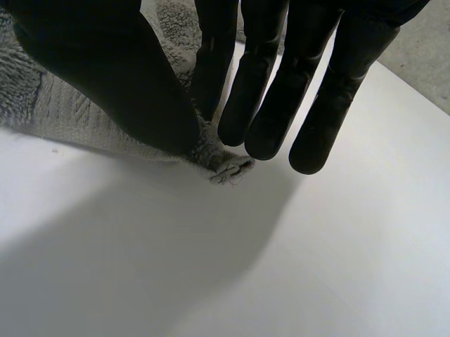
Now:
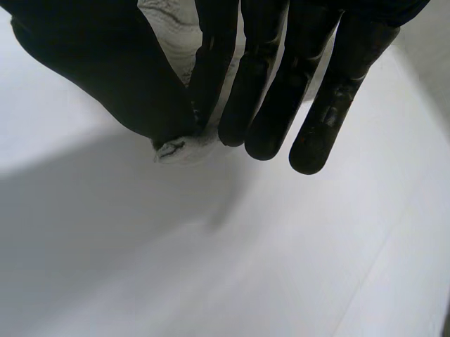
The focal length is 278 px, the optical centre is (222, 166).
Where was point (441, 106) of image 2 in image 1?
[429, 95]
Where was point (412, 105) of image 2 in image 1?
[403, 98]
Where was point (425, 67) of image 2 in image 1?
[397, 62]
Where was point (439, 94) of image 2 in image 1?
[422, 84]
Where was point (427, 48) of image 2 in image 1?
[391, 45]
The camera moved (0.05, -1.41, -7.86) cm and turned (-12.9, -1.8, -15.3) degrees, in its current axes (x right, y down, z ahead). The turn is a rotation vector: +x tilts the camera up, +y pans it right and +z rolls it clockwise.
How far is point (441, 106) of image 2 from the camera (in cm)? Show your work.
Same point in image 1: (429, 95)
Lens distortion: small
Without the rotation = (429, 95) rotated by (12.9, 1.8, 15.3) degrees = (478, 87)
Parallax in x = 478 − 441 = 37 px
Pixels from centre = 478 − 222 = 256 px
Depth = (focal length × move right − pixels from centre × move ahead) / parallax = (278 × 0.05 − 256 × (-7.86)) / 37 = (13.9 − (-2012.16)) / 37 = 2026.06 / 37 = 54.8 cm
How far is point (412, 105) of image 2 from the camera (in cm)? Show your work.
Same point in image 1: (403, 98)
Lens distortion: small
Without the rotation = (403, 98) rotated by (12.9, 1.8, 15.3) degrees = (449, 83)
Parallax in x = 449 − 412 = 37 px
Pixels from centre = 449 − 222 = 227 px
Depth = (focal length × move right − pixels from centre × move ahead) / parallax = (278 × 0.05 − 227 × (-7.86)) / 37 = (13.9 − (-1784.22)) / 37 = 1798.12 / 37 = 48.6 cm
